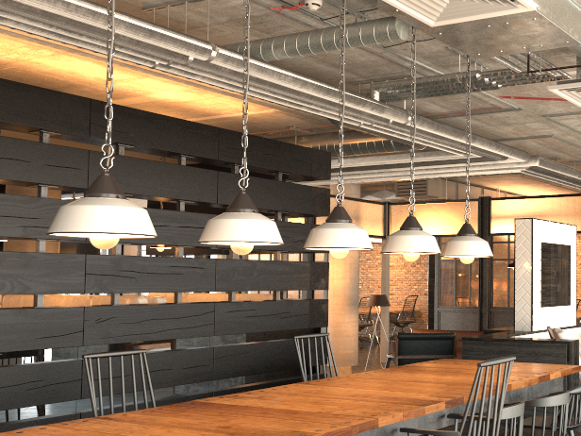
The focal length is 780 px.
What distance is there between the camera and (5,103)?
6099 millimetres

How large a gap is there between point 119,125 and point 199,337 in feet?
6.20

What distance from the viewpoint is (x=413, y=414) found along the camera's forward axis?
3.66 m

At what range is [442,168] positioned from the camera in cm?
929

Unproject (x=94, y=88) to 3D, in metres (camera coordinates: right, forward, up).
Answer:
(-1.65, 7.84, 1.14)

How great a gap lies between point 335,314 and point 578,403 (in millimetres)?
8271

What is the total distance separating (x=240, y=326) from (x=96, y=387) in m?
1.45

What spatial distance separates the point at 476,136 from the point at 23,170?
3711mm

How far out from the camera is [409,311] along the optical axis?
18203 millimetres

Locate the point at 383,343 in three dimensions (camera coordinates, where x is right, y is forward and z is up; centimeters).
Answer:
(155, 1344, -214)

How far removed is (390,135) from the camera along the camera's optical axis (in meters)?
7.25

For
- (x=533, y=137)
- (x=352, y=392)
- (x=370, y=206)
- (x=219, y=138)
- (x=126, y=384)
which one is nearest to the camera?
(x=352, y=392)

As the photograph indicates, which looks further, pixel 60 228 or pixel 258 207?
pixel 258 207

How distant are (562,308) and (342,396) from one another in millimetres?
5762

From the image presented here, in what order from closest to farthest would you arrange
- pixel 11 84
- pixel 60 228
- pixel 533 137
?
pixel 60 228
pixel 11 84
pixel 533 137

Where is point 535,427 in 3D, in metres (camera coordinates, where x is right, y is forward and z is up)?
(1.51, 4.75, -1.34)

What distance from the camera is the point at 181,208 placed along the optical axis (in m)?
7.28

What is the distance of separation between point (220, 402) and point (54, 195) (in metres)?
5.69

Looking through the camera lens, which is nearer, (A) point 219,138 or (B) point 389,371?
(B) point 389,371

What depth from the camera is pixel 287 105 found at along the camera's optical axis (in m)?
6.24

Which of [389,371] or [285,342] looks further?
[285,342]

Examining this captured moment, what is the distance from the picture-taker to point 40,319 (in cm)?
620

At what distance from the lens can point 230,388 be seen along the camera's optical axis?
7.47 meters
